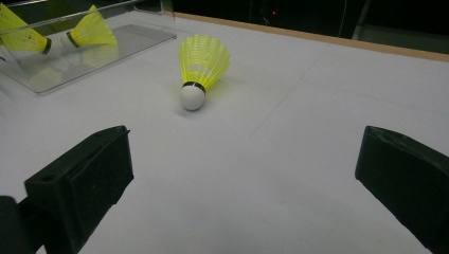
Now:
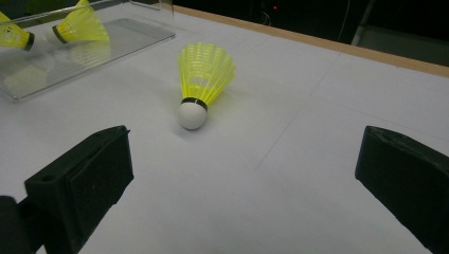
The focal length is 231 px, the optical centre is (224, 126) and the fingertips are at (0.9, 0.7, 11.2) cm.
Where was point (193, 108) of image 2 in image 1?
[193, 91]
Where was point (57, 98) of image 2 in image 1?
[72, 94]
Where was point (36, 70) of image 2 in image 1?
[53, 70]
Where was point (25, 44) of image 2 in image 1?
[44, 49]
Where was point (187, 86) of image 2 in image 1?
[187, 72]
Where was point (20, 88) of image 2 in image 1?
[41, 84]
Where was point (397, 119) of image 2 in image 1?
[386, 96]
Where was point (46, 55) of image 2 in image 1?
[61, 58]
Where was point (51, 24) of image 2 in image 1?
[65, 32]
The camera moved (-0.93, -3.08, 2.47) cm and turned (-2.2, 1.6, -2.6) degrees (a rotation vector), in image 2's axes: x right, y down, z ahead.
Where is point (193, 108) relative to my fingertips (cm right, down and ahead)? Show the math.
Same point in image 1: (193, 91)
Lens distortion: small
Corrected for the turn = (193, 91) rotated by (2.2, -1.6, 2.6) degrees = (188, 80)
Shift in y = 80 − 108 = -28 px
Pixels from centre = 80 − 126 = -46 px
Depth = (focal length × move down − pixels from centre × move ahead) ÷ shift = (231 × (-3.08) − (-46) × 2.47) ÷ (-28) = (-711.48 − (-113.62)) ÷ (-28) = -597.86 ÷ (-28) = 21.4 cm
Right of the camera = (x − centre x) × depth ÷ focal length = (193 − 224) × 21.4 ÷ 231 = -2.9 cm
Down from the camera = (y − centre y) × depth ÷ focal length = (108 − 126) × 21.4 ÷ 231 = -1.7 cm
From the fingertips = (right, down, depth) − fingertips = (-2.9, -1.7, 21.4) − (0.9, 0.7, 11.2) = (-3.8, -2.4, 10.2) cm
Between the fingers? no
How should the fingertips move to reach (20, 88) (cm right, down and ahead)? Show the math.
Same point in image 1: (41, 84)
Lens distortion: small
Corrected for the turn = (41, 84) rotated by (2.2, -1.6, 2.6) degrees = (31, 65)
Shift in y = 65 − 88 = -23 px
Pixels from centre = 65 − 126 = -61 px
Depth = (focal length × move down − pixels from centre × move ahead) ÷ shift = (231 × (-3.08) − (-61) × 2.47) ÷ (-23) = (-711.48 − (-150.67)) ÷ (-23) = -560.81 ÷ (-23) = 24.4 cm
Right of the camera ≈ -21.7 cm
Down from the camera ≈ -4.1 cm
From the fingertips = (right, down, depth) − fingertips = (-21.7, -4.1, 24.4) − (0.9, 0.7, 11.2) = (-22.6, -4.8, 13.2) cm
Between the fingers? no
